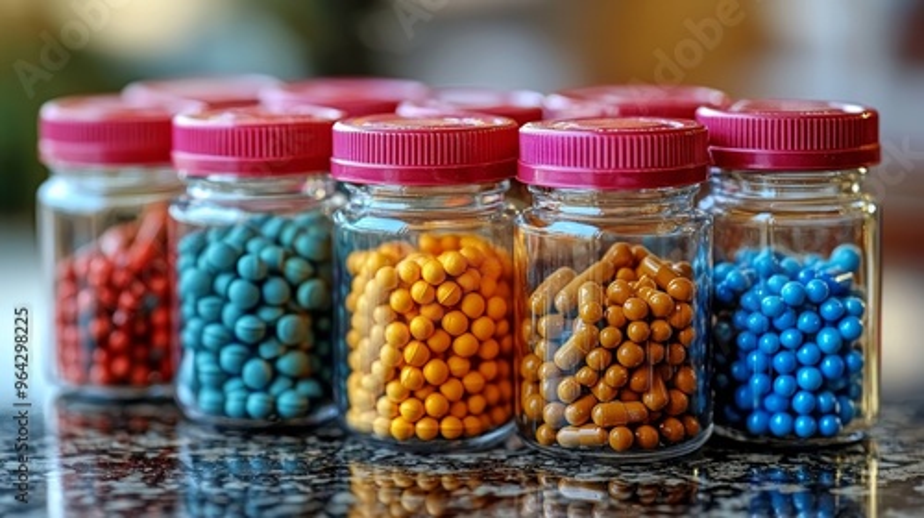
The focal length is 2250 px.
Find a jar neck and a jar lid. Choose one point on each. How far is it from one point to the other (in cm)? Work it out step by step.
Jar neck: at (429, 197), depth ≈ 61.0 cm
Jar lid: at (425, 150), depth ≈ 59.2 cm
Gap across the image ≈ 1.2 cm
Depth gap = 61.0 - 59.2 = 1.8 cm
Total distance = sqrt(gap across the image^2 + depth gap^2) = sqrt(1.2^2 + 1.8^2) = 2.2 cm
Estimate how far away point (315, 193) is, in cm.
64.4
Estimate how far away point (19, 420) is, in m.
0.66
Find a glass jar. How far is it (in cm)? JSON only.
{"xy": [795, 271], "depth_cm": 60.7}
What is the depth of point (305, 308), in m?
0.63
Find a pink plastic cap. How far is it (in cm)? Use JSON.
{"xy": [791, 135], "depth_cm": 59.6}
